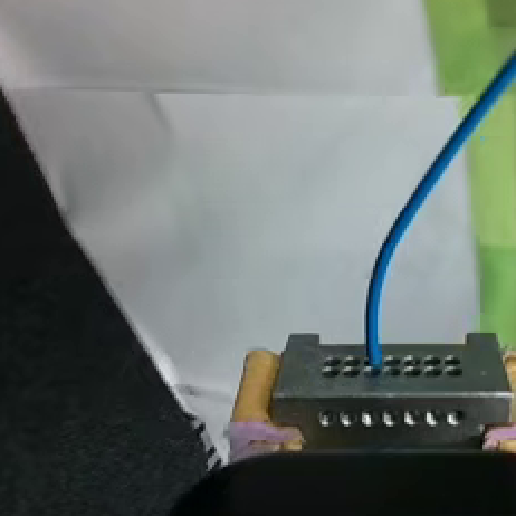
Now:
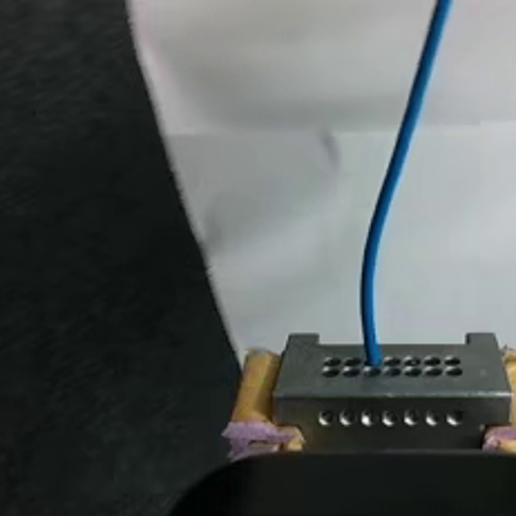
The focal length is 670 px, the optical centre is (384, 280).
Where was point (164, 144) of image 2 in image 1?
[8, 102]
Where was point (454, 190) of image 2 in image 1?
[298, 169]
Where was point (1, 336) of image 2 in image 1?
out of view
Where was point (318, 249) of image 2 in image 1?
[176, 222]
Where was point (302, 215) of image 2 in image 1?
[153, 186]
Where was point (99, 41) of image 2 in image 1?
out of view
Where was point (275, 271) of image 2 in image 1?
[141, 242]
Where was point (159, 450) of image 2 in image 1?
[26, 426]
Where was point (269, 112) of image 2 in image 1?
[95, 71]
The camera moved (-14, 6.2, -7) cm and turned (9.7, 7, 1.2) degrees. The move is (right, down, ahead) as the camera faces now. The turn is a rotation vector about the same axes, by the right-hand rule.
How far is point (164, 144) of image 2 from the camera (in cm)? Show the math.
Match in image 1: (8, 102)
Lens distortion: small
Corrected for the turn = (8, 102) rotated by (-9.7, -7, -1.2) degrees = (-97, 219)
Shift in x = -97 - 164 = -261 px
Pixels from centre = -97 - 384 = -481 px
Depth = (focal length × move right - pixels from centre × move ahead) / shift = (670 × (-14) - (-481) × (-7)) / (-261) = (-9380 - 3367) / (-261) = -12747 / (-261) = 48.8 cm
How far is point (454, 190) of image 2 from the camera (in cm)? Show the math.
Match in image 1: (298, 169)
Lens distortion: small
Corrected for the turn = (298, 169) rotated by (-9.7, -7, -1.2) degrees = (213, 285)
Shift in x = 213 - 454 = -241 px
Pixels from centre = 213 - 384 = -171 px
Depth = (focal length × move right - pixels from centre × move ahead) / shift = (670 × (-14) - (-171) × (-7)) / (-241) = (-9380 - 1197) / (-241) = -10577 / (-241) = 43.9 cm
